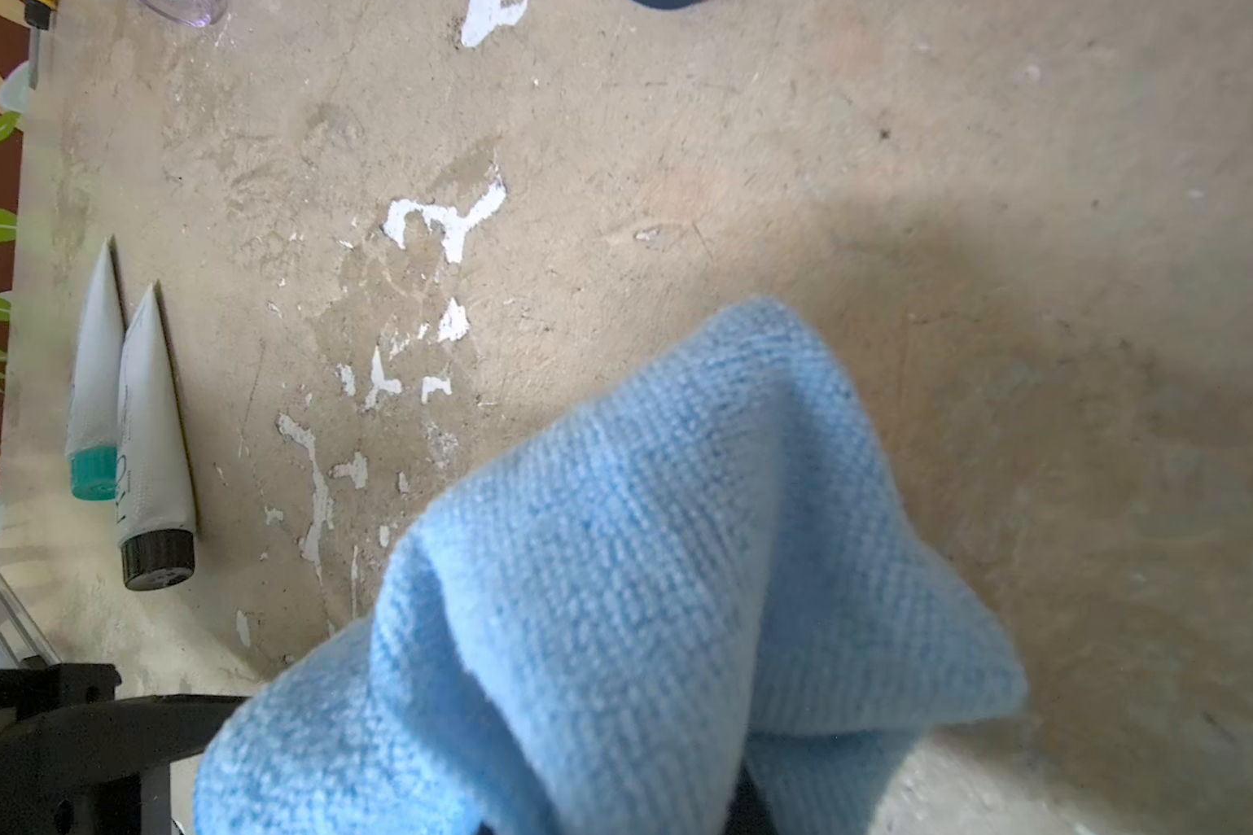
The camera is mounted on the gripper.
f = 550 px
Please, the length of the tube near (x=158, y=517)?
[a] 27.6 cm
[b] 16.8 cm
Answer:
b
